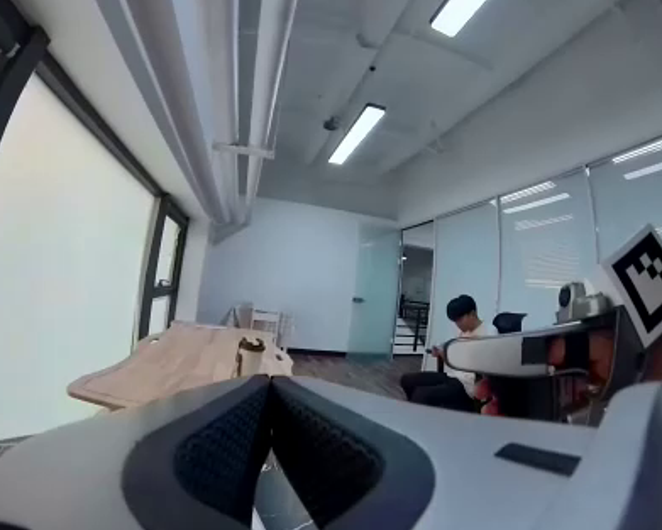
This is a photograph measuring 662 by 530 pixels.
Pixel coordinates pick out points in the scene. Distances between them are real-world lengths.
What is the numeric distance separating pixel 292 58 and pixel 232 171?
4.483ft

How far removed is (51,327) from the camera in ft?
2.213

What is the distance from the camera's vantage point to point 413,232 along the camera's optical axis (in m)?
4.439

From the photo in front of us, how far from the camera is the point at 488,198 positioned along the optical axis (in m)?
2.934

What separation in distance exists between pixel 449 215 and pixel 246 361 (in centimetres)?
354.1

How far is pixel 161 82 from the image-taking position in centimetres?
83.7

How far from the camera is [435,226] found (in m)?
3.789

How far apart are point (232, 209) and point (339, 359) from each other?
285.9cm

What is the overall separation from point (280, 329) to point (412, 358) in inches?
100.43

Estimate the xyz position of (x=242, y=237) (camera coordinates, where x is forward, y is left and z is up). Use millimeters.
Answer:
(3656, 1310, 407)

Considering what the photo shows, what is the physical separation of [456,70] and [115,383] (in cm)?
352.8

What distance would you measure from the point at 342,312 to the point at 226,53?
3741 millimetres

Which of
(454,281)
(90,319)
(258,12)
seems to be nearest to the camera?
(90,319)

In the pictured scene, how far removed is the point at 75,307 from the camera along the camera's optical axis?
853 millimetres

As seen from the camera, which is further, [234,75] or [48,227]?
[234,75]

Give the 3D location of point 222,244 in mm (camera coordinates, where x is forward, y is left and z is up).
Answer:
(3544, 1596, 298)

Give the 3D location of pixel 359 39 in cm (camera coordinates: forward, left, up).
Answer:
(186.5, -36.3, 198.9)

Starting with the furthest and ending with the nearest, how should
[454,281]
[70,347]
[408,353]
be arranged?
[408,353], [454,281], [70,347]

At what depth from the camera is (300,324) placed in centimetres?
385.6

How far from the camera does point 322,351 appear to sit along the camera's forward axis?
399.8 cm

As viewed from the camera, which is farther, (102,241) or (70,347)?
(102,241)

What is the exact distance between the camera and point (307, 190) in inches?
160.28

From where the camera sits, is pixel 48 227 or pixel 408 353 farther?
pixel 408 353
